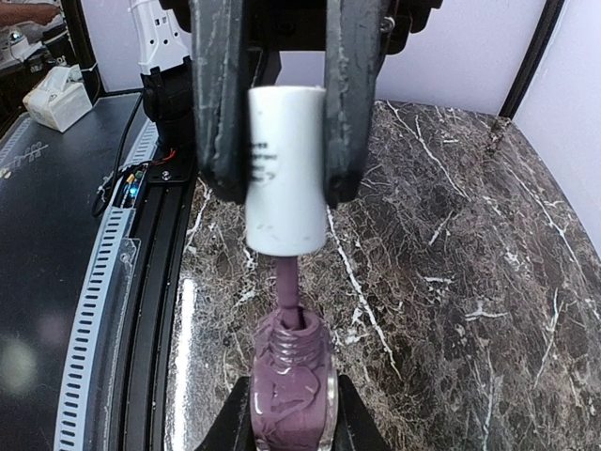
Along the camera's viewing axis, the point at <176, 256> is 37.5 cm out.
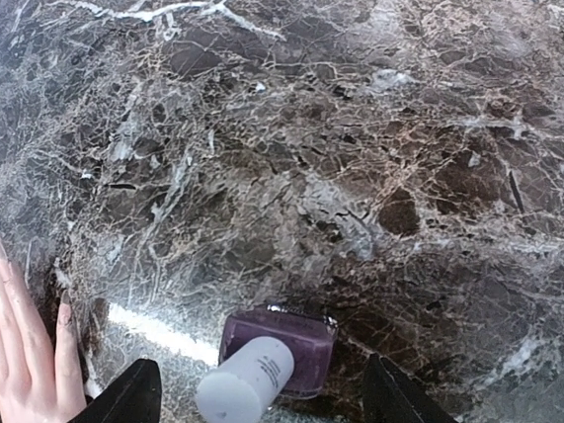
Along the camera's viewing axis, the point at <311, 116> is 13.4 cm out.
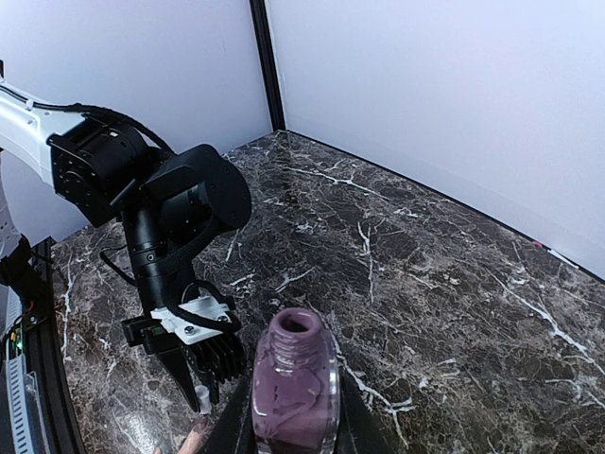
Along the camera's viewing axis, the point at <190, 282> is 27.0 cm out.
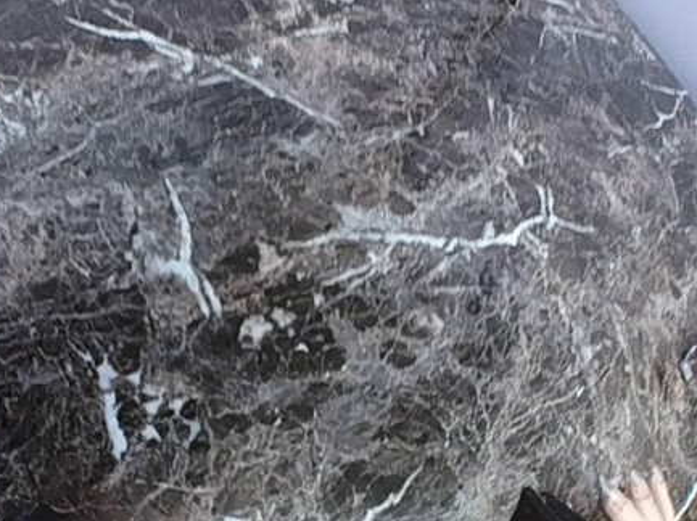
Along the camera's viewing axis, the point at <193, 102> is 27.5 cm out.
